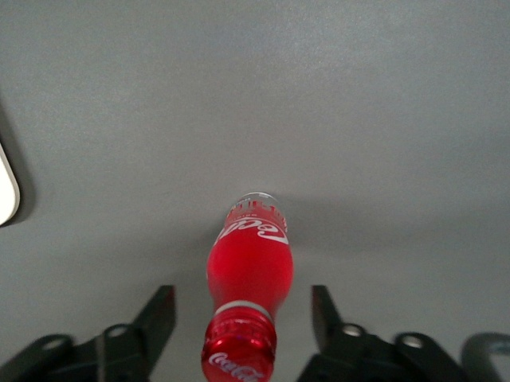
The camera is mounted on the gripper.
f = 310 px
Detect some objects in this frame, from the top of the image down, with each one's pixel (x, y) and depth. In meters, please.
white plastic object: [9, 192]; 0.285 m
red Coca-Cola bottle: [250, 267]; 0.156 m

